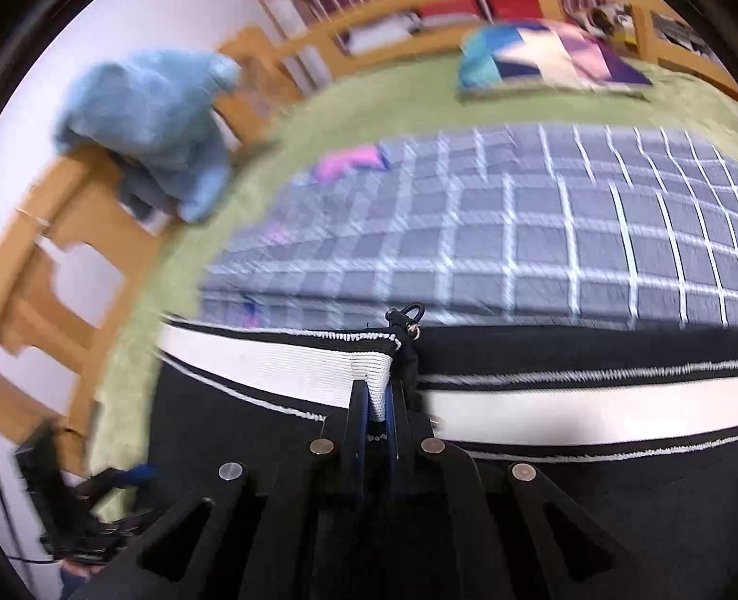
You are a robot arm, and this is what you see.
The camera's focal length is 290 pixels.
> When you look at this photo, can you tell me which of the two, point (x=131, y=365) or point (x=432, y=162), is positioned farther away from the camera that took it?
point (x=131, y=365)
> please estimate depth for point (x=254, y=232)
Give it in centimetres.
33.6 cm
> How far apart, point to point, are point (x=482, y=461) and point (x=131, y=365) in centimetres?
51.1 cm
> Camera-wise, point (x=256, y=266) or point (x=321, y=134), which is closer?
point (x=256, y=266)
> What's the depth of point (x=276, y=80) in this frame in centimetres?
75.2 cm
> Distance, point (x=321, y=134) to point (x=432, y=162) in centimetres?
34.8 cm
